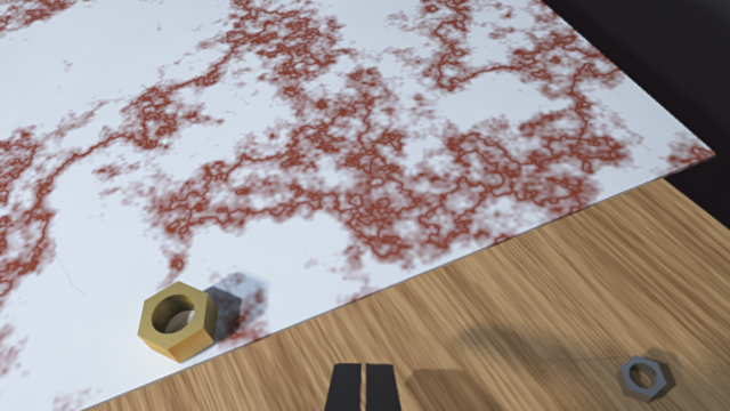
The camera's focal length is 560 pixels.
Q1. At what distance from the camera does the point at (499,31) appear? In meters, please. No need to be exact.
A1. Its depth is about 0.24 meters.

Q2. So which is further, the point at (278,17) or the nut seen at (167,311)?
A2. Looks like the point at (278,17).

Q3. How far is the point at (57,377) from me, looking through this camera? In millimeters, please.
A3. 165 millimeters from the camera.

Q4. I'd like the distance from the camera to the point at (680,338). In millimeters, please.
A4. 153 millimeters or so.

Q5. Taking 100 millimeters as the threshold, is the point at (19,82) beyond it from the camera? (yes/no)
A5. Yes.

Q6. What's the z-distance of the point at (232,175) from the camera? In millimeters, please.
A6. Around 207 millimeters.

